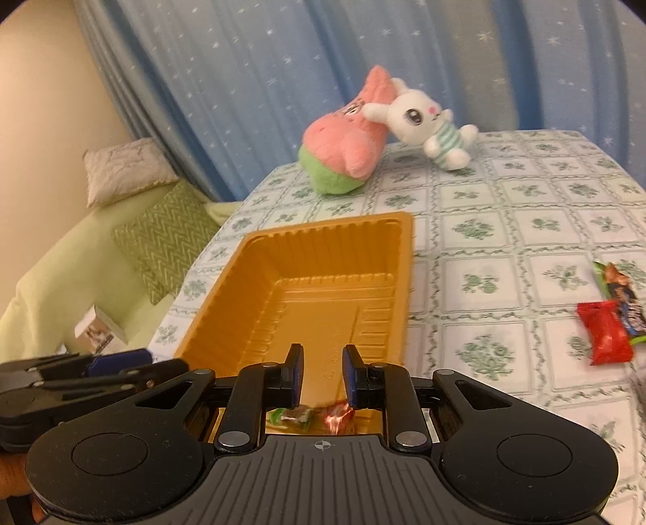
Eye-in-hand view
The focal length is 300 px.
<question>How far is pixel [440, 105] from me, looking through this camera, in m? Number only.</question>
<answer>0.645</answer>
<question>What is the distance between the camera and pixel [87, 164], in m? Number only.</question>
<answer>1.068</answer>
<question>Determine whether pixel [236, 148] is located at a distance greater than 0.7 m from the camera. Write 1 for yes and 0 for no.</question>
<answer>1</answer>
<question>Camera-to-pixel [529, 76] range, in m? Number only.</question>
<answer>0.466</answer>
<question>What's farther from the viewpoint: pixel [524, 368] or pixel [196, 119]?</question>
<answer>pixel [196, 119]</answer>
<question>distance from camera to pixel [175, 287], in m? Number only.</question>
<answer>1.123</answer>
